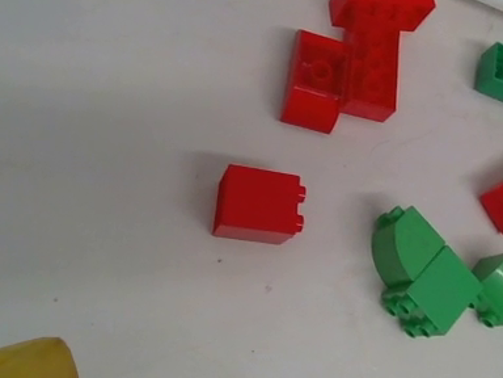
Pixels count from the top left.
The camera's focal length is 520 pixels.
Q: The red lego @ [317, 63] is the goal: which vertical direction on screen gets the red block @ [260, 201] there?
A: up
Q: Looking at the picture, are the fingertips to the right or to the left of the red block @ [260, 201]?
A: right
